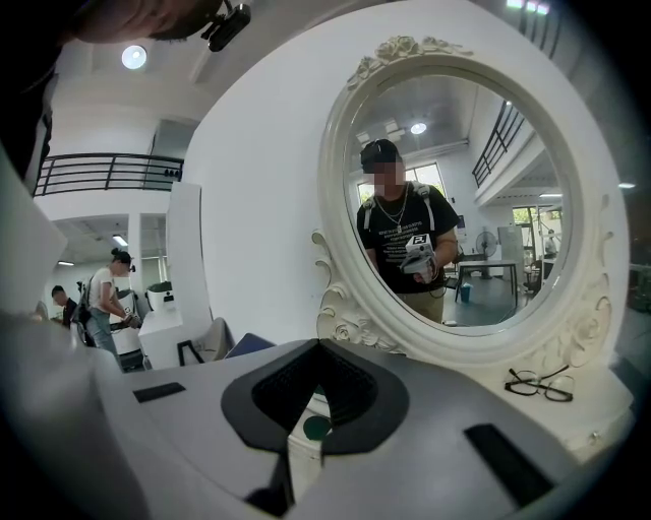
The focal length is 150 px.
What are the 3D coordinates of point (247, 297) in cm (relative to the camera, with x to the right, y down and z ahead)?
(-32.2, 14.9, 62.2)

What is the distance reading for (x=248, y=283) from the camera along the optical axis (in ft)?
1.98

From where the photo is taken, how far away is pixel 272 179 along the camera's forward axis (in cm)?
46.1

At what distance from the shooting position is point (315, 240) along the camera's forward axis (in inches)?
13.32

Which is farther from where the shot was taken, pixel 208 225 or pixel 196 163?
pixel 196 163

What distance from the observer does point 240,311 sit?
687mm

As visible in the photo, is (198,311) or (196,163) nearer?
(198,311)

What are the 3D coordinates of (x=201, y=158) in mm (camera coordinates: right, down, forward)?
(-1151, -998, 1082)

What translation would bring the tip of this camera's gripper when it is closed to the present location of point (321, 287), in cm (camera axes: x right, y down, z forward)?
(0.7, 1.1, 27.6)

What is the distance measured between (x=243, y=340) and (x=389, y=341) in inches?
27.94

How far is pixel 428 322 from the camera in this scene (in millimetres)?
241

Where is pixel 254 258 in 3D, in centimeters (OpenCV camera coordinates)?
(-25.4, -1.6, 55.4)

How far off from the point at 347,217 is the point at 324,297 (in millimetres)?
178

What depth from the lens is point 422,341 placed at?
0.22 metres

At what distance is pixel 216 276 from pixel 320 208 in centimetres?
88.8

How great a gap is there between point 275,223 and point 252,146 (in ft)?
1.33

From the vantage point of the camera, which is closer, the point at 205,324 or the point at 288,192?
the point at 288,192

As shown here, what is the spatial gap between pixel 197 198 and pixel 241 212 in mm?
893

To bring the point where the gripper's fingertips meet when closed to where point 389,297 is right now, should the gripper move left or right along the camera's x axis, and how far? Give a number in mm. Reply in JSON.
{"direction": "right", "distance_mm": 131}

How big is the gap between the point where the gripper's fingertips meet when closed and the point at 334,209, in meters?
0.25

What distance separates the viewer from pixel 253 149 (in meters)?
0.53

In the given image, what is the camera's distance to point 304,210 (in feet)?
1.28

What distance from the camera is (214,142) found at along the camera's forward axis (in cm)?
88.0

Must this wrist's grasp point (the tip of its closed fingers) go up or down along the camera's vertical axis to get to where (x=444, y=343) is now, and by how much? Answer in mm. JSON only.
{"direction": "down", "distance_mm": 84}

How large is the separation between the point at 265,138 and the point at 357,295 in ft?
2.08

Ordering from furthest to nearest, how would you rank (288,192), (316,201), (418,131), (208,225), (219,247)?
(208,225) → (219,247) → (288,192) → (316,201) → (418,131)

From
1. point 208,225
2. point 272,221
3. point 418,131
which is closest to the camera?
point 418,131
